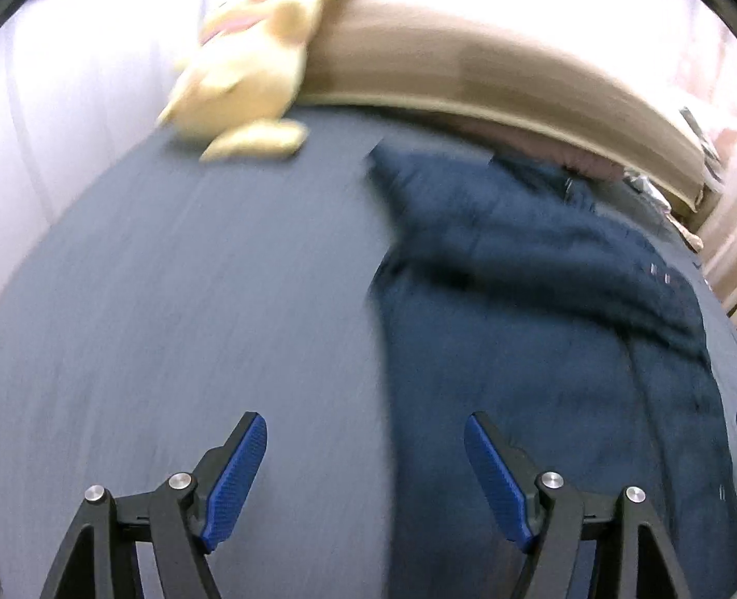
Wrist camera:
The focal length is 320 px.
Q1. Can you estimate how far the surface at (214, 195) is from the grey bed at (183, 314) in inches? Digits only.
A1. 5.8

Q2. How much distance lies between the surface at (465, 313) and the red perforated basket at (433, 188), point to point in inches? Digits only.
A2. no red perforated basket visible

Q3. the surface at (244, 466) vs the yellow plush toy, which is further away
A3. yellow plush toy

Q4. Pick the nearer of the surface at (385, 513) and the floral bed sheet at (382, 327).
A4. not visible

